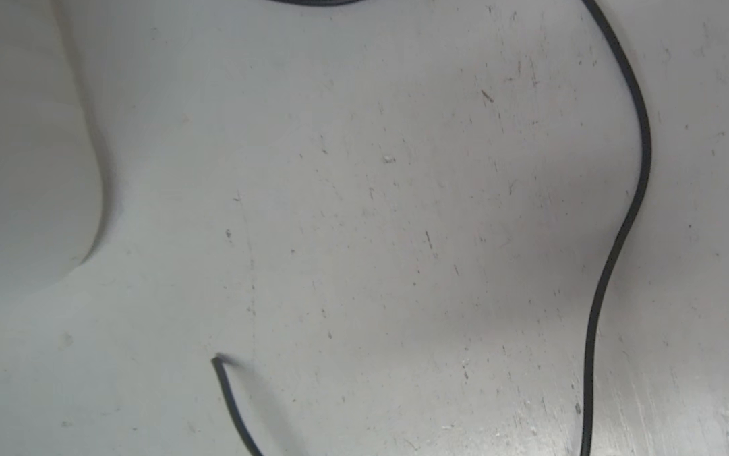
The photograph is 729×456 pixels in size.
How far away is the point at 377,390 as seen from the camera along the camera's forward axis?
179mm

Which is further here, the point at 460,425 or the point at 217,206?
the point at 217,206

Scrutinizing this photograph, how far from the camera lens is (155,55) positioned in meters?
0.236

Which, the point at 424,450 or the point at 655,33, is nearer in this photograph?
the point at 655,33

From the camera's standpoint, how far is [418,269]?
0.173m

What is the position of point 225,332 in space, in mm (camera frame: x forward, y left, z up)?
(216, 56, -44)

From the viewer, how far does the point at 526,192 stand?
15.4 centimetres

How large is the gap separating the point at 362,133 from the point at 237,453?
14.0cm

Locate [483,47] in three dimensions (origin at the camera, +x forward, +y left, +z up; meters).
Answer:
(0.165, -0.044, 0.061)

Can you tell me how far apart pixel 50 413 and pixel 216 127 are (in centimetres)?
16.0

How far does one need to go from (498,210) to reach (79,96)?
0.195 meters

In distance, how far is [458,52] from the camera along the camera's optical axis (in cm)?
17.0

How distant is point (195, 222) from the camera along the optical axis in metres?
0.225

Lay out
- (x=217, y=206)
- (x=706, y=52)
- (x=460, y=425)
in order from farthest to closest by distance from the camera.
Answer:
(x=217, y=206) → (x=460, y=425) → (x=706, y=52)

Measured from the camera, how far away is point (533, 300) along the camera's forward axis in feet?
0.494

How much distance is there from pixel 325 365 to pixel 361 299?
31 millimetres

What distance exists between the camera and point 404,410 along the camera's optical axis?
173 millimetres
